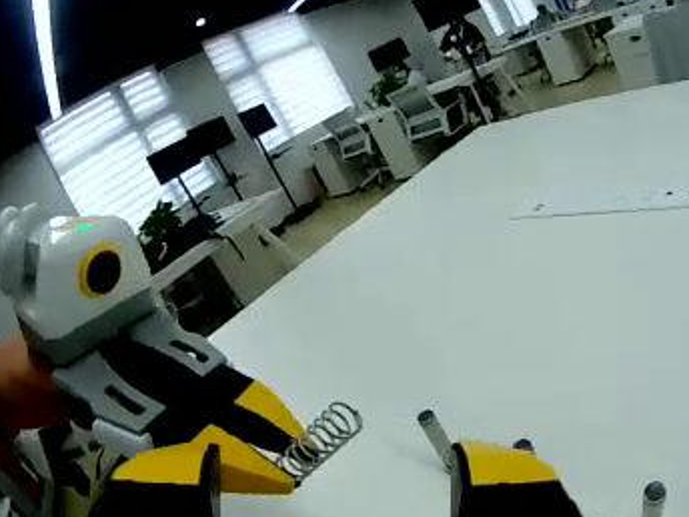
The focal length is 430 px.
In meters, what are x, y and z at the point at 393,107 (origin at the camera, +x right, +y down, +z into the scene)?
(0.466, -1.423, 3.786)

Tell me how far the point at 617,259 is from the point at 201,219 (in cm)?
223.1

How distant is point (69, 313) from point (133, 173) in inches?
184.95

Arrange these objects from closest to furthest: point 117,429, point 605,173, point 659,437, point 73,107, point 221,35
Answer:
point 117,429
point 659,437
point 605,173
point 73,107
point 221,35

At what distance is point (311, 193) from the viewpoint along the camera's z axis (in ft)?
17.41

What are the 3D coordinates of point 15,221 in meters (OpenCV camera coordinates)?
(-0.173, -0.019, 0.172)

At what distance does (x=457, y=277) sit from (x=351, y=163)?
4.50m

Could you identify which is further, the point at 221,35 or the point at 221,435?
the point at 221,35

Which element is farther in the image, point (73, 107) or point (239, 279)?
point (73, 107)

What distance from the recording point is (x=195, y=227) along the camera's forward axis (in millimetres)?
2268

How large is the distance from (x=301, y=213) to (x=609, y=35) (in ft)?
12.98

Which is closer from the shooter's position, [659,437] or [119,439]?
[119,439]

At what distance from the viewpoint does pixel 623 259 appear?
1.211ft

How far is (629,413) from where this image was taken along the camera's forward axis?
229mm

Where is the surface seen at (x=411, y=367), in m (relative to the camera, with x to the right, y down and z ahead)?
(0.068, 0.111, 0.415)

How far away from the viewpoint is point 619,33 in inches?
77.06

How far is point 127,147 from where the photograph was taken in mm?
4168

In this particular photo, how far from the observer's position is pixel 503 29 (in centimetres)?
558.2

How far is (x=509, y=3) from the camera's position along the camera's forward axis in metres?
5.56

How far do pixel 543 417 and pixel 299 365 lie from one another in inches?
13.05

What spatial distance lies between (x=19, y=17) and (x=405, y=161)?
3.77 meters

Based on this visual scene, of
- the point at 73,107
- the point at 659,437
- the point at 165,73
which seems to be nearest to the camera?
the point at 659,437

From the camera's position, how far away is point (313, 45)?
5.36m
